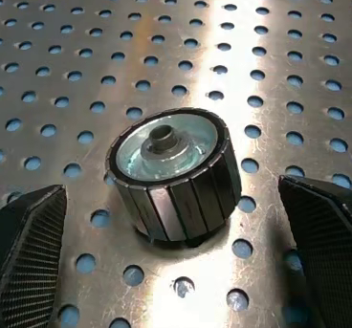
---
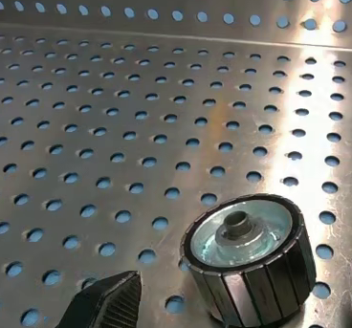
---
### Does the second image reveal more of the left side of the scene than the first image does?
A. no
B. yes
B.

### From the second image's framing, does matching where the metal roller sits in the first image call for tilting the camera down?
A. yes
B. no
A.

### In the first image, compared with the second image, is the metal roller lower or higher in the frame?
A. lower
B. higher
B.

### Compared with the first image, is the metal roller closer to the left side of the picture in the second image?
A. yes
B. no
B.

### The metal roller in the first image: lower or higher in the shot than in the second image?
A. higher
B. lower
A.

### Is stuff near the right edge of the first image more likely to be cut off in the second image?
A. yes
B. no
A.

